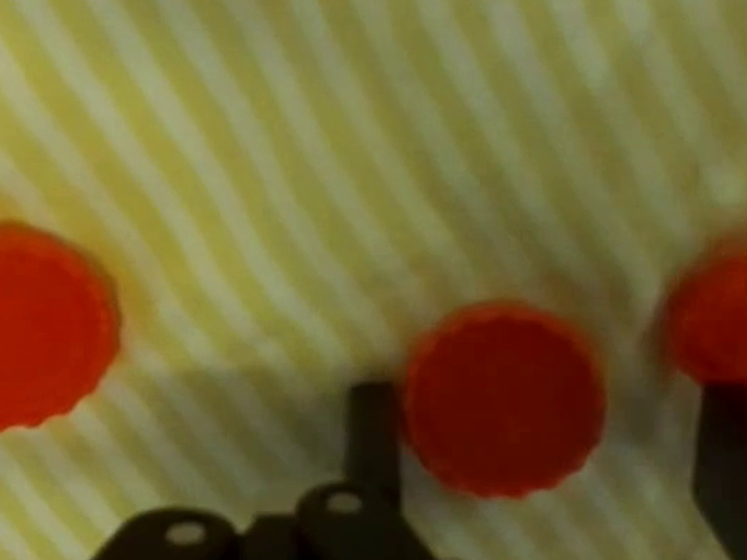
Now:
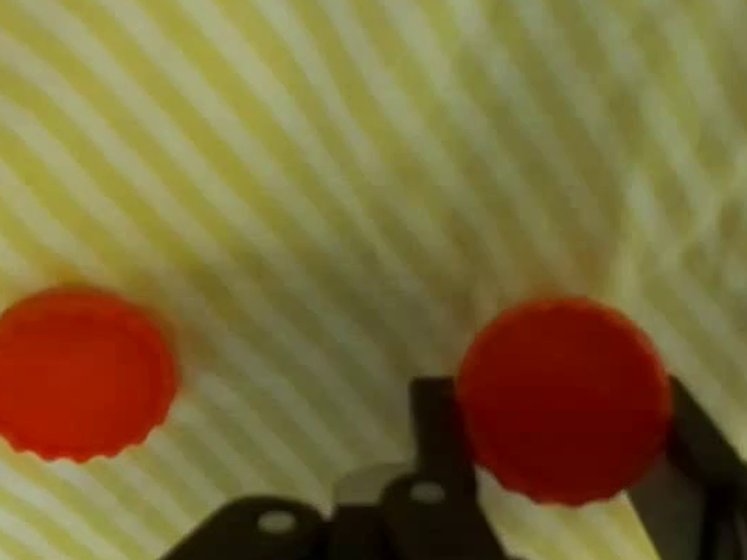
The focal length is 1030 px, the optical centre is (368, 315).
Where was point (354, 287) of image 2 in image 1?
[326, 251]
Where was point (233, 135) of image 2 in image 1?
[207, 58]
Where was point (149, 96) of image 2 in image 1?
[117, 2]
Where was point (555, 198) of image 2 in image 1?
[553, 164]
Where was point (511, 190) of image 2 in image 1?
[506, 150]
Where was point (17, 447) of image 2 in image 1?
out of view
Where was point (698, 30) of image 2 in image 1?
out of view
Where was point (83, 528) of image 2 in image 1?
out of view
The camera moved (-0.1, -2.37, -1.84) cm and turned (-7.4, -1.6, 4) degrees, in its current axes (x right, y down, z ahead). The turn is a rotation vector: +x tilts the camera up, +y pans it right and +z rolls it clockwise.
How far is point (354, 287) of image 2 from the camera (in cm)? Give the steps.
Match in image 1: (326, 251)
Lens distortion: small
Without the rotation = (326, 251) rotated by (7.4, 1.6, -4) degrees = (345, 118)
Parallax in y = 118 - 287 = -169 px
Pixels from centre = 118 - 315 = -197 px
Depth = (focal length * move down - pixels from centre * move ahead) / parallax = (1030 * (-2.37) - (-197) * (-1.84)) / (-169) = (-2441.1 - 362.48) / (-169) = -2803.58 / (-169) = 16.6 cm
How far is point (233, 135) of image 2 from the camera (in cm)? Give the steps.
Match in image 1: (207, 58)
Lens distortion: small
Without the rotation = (207, 58) rotated by (7.4, 1.6, -4) degrees = (207, -76)
Parallax in y = -76 - 135 = -211 px
Pixels from centre = -76 - 315 = -391 px
Depth = (focal length * move down - pixels from centre * move ahead) / parallax = (1030 * (-2.37) - (-391) * (-1.84)) / (-211) = (-2441.1 - 719.44) / (-211) = -3160.54 / (-211) = 15.0 cm
